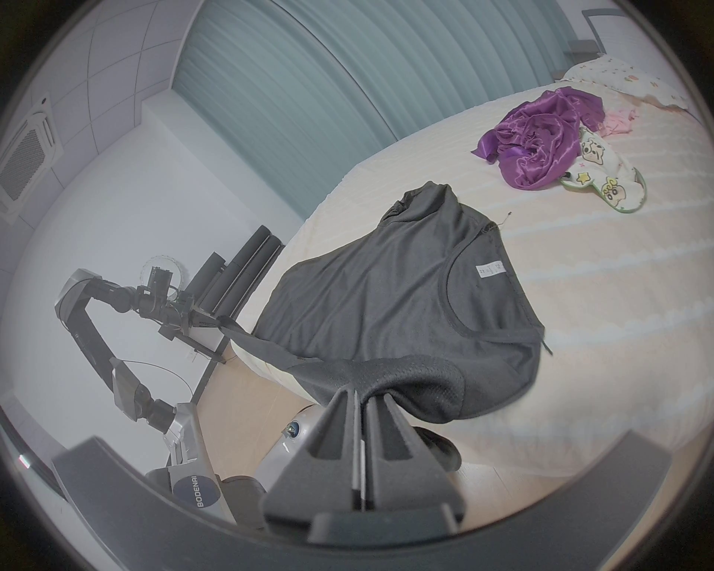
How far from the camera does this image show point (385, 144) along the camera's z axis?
55.12 inches

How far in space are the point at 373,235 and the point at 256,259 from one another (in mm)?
2010

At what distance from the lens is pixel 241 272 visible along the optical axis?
6.341 ft

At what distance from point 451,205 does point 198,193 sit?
2585 mm

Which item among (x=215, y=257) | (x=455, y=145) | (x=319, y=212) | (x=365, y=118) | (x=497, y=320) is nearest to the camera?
(x=497, y=320)

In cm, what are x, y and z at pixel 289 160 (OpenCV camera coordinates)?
(-75.0, -139.2, 183.6)

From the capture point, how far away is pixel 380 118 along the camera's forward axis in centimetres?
123.5

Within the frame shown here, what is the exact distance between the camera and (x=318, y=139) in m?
1.560

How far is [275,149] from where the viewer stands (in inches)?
69.17

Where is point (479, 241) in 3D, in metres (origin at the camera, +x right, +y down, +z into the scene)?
(0.170, -0.062, 0.237)

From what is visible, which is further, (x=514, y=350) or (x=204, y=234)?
(x=204, y=234)

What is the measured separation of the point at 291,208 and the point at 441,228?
2545mm

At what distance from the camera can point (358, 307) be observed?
0.982ft

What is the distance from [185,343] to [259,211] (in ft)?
5.807

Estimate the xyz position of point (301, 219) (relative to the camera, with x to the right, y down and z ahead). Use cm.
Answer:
(-76.7, -92.9, 255.1)

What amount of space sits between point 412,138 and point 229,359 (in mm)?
2393

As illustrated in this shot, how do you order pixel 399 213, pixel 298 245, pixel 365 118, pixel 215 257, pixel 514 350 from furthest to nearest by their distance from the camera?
pixel 215 257, pixel 365 118, pixel 298 245, pixel 399 213, pixel 514 350

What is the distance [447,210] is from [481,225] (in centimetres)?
7.2

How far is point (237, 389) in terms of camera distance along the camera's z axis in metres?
1.228

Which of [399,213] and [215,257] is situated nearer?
[399,213]

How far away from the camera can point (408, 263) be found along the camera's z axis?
29.5cm

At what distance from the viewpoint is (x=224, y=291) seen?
1.777 m

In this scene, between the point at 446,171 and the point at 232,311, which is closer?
the point at 446,171
